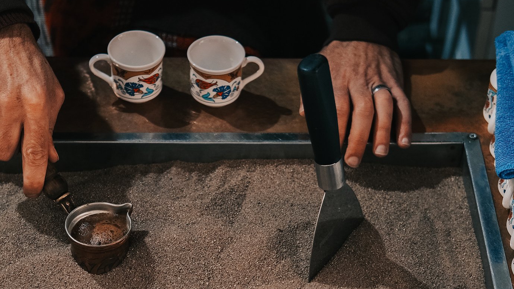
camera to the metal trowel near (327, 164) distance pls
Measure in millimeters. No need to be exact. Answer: 1059 millimetres
